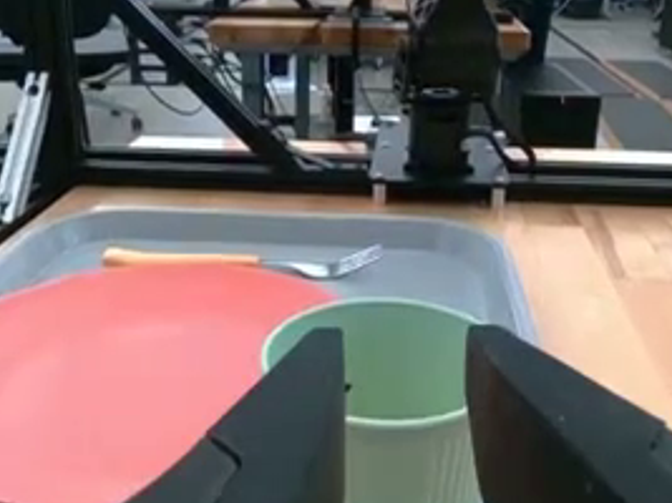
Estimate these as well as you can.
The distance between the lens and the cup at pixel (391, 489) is 25.7 centimeters.
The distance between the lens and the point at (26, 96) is 76.6 centimeters.
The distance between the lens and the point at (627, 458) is 7.0 centimeters.
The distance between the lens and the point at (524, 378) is 8.9 centimeters.
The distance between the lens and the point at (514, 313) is 51.1 centimeters.
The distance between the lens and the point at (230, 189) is 77.3 centimeters.
